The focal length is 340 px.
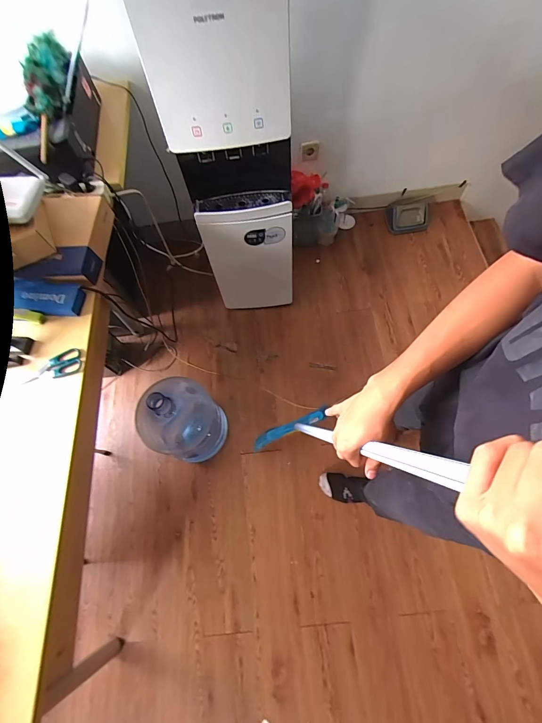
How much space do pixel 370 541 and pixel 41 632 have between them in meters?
1.011

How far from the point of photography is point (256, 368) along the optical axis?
1534mm

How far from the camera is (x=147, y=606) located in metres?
1.191

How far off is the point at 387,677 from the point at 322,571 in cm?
35.9

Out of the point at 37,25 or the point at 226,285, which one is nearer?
the point at 37,25

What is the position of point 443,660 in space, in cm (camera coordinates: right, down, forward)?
(56.4, 98.0, 110.1)

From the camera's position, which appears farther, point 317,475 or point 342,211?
point 342,211

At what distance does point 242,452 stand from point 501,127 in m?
1.758

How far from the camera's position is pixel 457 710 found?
105.0 centimetres

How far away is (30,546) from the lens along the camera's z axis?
656mm

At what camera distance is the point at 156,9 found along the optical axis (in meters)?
0.653

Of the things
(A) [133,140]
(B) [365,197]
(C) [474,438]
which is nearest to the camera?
(C) [474,438]

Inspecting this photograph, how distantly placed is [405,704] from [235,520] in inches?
30.54

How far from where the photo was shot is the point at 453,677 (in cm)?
108.2

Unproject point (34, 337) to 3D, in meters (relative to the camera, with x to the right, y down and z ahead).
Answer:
(-0.568, -0.058, 0.806)

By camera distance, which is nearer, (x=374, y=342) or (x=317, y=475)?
(x=317, y=475)

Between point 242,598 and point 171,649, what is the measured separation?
0.907ft

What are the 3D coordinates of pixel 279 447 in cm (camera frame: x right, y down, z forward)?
(3.4, 35.0, 136.7)

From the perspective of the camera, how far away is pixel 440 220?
1.791 meters

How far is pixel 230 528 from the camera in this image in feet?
4.224

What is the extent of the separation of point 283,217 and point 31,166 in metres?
0.693

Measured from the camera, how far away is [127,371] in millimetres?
1530

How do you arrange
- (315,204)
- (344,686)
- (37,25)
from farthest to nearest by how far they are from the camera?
(315,204), (344,686), (37,25)
